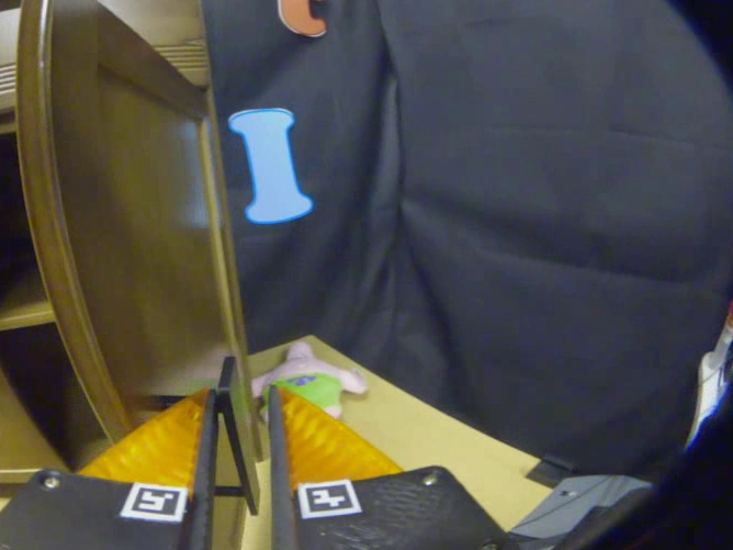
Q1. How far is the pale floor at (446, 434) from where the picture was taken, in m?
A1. 0.569

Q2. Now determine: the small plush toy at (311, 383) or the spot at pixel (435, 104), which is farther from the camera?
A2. spot at pixel (435, 104)

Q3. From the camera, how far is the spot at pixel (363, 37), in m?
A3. 0.858

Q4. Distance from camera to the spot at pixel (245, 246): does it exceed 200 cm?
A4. no

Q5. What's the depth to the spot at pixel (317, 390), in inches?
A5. 23.5

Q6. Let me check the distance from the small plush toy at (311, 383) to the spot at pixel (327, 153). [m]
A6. 0.648

